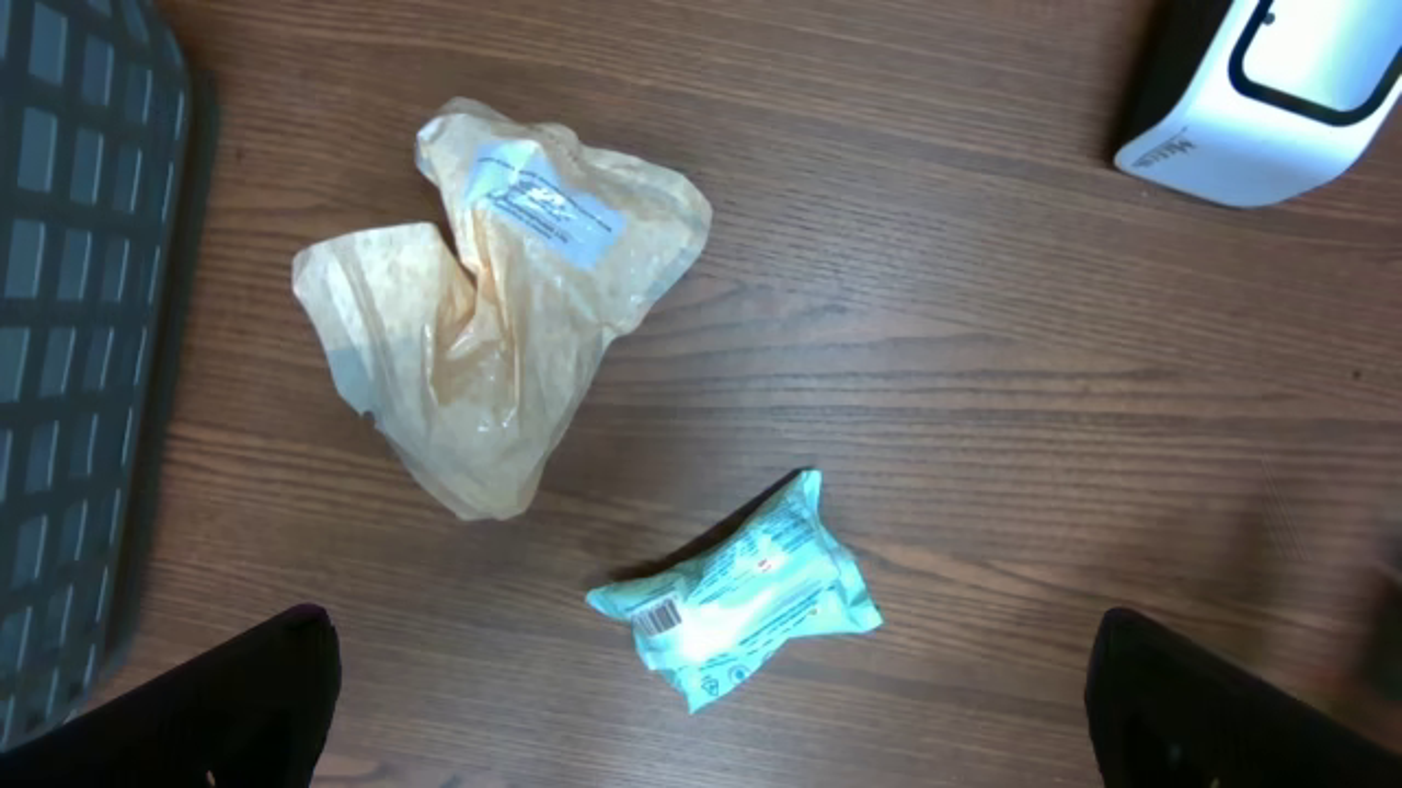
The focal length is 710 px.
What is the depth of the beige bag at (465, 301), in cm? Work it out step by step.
Physical size ≈ 16.1 cm
Endpoints: (379, 429), (577, 138)
Size in pixels = √((577 - 379)² + (429 - 138)²) = 352 px
Depth = focal length × physical size / size in pixels = 710 × 16.1 / 352 = 32.5 cm
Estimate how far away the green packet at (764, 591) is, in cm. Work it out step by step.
Physical size ≈ 11.2 cm
Endpoints: (644, 660), (842, 547)
Size in pixels = √((842 - 644)² + (660 - 547)²) = 228 px
Depth = focal length × physical size / size in pixels = 710 × 11.2 / 228 = 34.9 cm
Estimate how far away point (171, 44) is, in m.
0.313
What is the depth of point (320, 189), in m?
0.354
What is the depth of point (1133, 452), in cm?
39.0
